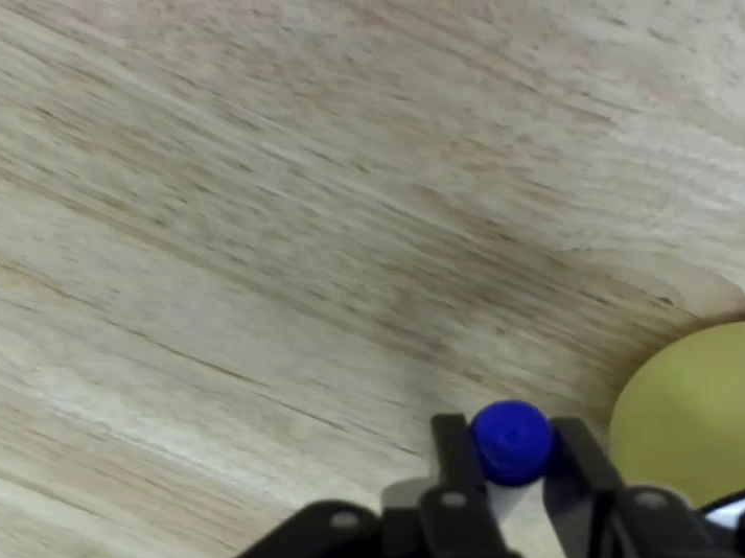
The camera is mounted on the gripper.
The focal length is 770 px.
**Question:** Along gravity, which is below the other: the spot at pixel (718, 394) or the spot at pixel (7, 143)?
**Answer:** The spot at pixel (7, 143).

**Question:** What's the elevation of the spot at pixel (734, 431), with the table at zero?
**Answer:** 60 mm.

